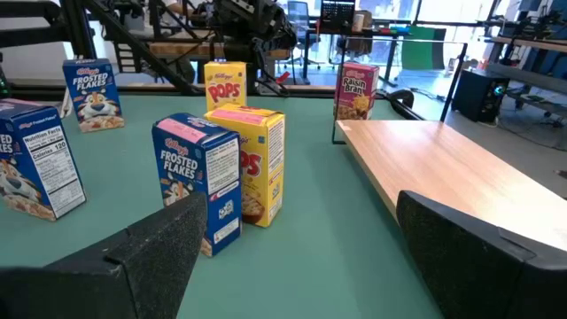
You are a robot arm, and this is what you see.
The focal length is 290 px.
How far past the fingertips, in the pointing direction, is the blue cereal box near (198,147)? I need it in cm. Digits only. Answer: 12.7
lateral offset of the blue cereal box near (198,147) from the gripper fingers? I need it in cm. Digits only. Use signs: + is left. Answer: +7.8
